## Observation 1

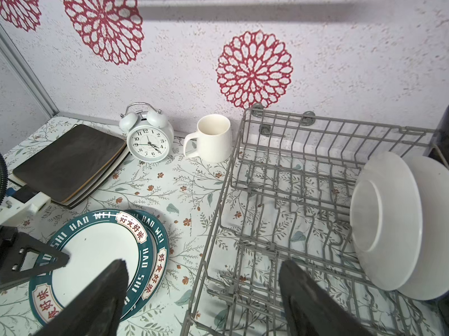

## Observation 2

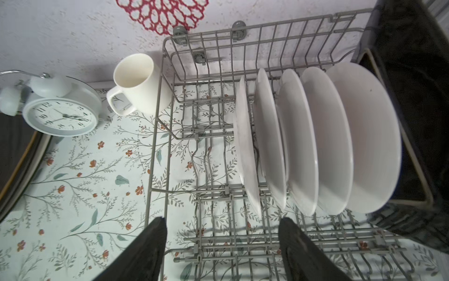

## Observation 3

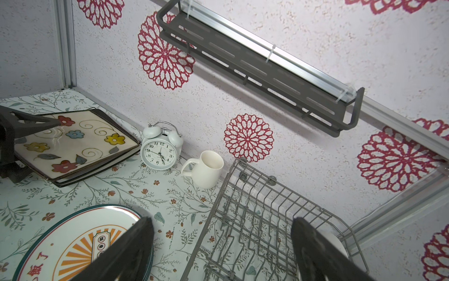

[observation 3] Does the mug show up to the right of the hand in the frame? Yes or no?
no
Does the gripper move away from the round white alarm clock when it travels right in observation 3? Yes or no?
yes
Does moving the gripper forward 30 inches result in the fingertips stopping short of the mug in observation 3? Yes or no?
no
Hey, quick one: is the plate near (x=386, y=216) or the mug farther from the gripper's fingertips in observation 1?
the mug
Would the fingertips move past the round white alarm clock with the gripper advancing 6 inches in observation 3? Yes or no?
no
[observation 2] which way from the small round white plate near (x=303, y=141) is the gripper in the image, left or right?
left
